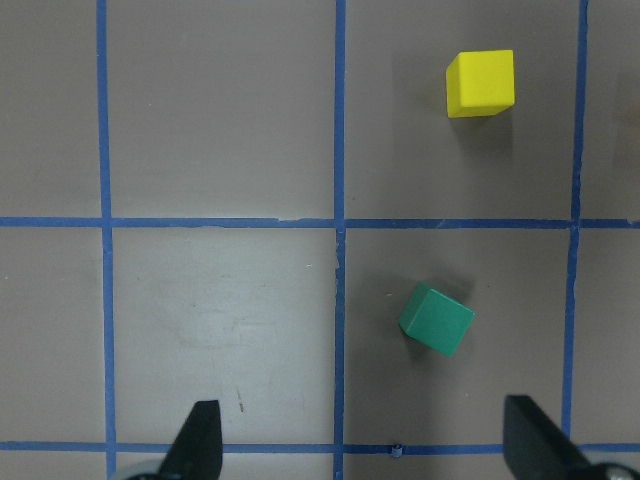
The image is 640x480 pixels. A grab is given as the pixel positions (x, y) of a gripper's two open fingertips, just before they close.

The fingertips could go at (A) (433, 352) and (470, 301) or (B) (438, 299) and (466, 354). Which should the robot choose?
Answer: A

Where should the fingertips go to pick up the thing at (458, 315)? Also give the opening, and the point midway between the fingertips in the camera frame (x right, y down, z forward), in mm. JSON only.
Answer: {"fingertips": [[408, 344], [459, 287]], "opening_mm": 75, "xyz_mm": [110, 74, 459]}

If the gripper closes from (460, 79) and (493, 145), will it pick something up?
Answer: No

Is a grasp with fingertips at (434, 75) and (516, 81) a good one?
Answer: Yes

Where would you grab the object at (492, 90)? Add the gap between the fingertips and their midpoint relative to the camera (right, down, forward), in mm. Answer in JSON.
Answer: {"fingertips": [[474, 41], [475, 134]], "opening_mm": 88, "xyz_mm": [147, -148, 448]}

